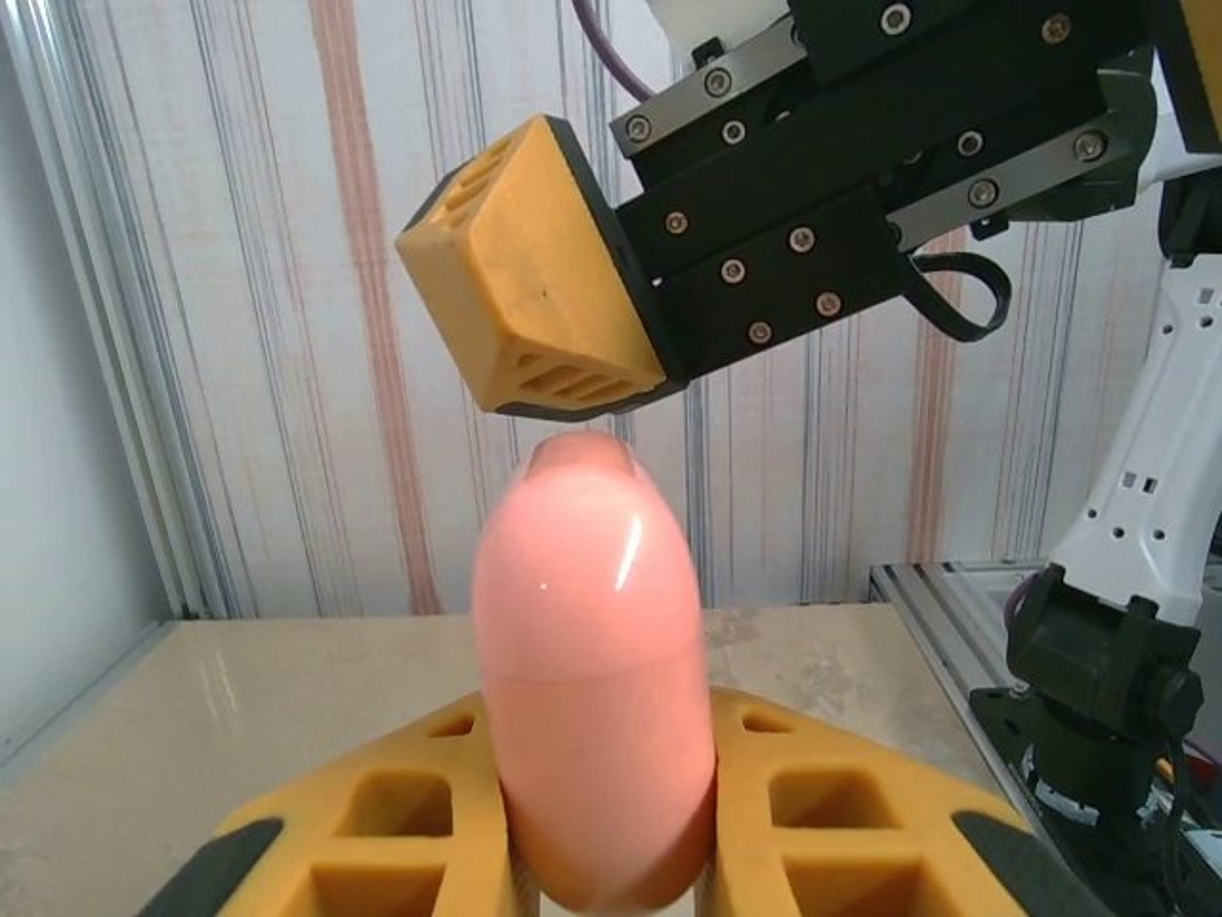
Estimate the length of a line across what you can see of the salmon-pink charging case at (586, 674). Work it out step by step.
Real span ≈ 1.9 cm
Edge pixels: (484, 685), (702, 663)
Span in pixels = √((702 - 484)² + (685 - 663)²) = 219 px
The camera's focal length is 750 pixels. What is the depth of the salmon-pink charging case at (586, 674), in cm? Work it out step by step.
Depth = focal length × real span / span in pixels = 750 × 1.9 / 219 = 6.5 cm
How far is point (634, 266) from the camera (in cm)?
16.7
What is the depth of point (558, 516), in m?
0.07
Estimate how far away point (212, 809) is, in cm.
51.0
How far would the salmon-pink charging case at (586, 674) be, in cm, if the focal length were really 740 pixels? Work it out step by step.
Depth = focal length × real span / span in pixels = 740 × 1.9 / 219 = 6.4 cm
